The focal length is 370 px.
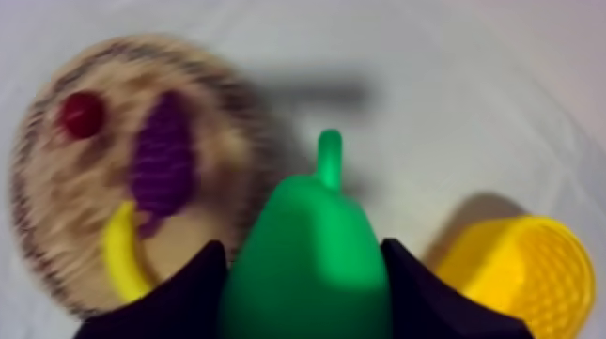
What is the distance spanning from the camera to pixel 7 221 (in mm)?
313

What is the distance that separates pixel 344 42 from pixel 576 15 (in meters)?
0.392

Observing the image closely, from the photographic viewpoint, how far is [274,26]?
35.4 centimetres

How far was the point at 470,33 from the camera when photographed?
0.378m

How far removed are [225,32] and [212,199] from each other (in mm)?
168

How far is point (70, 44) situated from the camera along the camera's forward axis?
1.078ft

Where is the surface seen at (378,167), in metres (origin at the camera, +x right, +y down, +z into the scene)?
(0.075, -0.002, 0.360)

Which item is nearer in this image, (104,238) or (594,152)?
(104,238)

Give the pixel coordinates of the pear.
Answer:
(305, 246)

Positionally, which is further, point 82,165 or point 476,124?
point 476,124

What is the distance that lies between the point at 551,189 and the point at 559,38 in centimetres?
21.8

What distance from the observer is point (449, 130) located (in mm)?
370

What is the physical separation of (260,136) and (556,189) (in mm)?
371

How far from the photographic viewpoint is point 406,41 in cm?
36.9

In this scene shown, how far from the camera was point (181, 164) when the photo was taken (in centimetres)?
29.8

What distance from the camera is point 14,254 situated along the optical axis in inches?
12.28

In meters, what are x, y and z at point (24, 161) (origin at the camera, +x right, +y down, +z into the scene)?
(-0.305, -0.008, 0.315)

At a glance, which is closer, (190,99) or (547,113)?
(190,99)
